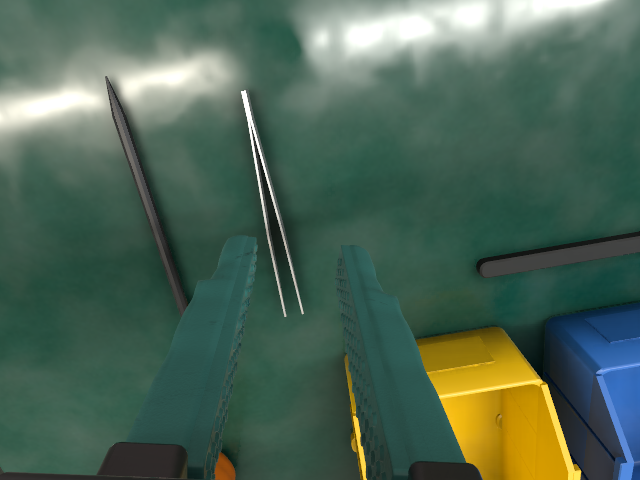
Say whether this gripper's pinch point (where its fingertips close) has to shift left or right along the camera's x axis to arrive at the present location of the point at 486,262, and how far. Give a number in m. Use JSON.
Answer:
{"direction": "right", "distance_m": 0.099}

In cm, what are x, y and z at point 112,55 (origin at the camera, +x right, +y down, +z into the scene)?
(-9.1, -8.1, 18.8)

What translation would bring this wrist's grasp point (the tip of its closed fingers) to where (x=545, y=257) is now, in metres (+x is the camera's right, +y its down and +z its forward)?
(0.130, 0.002, 0.063)

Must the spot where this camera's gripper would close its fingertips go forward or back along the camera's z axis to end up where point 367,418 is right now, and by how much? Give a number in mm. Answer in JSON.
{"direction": "back", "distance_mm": 71}

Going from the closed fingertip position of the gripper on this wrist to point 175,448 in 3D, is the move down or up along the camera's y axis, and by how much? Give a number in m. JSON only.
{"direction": "down", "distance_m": 0.026}

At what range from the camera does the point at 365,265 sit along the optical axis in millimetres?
149

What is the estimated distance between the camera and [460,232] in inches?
9.02

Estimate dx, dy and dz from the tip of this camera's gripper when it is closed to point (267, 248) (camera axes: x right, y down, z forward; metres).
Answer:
(-0.019, -0.003, 0.060)

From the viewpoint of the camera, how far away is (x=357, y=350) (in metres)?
0.112

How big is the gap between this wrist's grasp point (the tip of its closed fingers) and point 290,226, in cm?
5.8

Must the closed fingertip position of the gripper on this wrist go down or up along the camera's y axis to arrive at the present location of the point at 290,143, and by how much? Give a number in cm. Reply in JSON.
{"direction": "up", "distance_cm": 5.4}

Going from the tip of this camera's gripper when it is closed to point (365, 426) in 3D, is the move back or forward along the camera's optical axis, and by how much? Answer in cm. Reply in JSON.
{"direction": "back", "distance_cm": 7.3}

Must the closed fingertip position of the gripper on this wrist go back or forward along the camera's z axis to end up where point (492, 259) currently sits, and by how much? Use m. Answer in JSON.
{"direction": "forward", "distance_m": 0.065}

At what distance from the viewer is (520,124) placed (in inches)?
8.21

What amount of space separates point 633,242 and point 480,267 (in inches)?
3.24

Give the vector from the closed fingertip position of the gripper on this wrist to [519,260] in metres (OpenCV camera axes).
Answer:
(0.116, 0.003, 0.063)

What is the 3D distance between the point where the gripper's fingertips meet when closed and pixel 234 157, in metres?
0.070

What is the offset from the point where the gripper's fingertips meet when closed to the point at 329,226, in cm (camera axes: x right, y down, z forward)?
(1.4, -1.5, 5.6)

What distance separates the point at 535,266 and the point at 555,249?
1.4cm
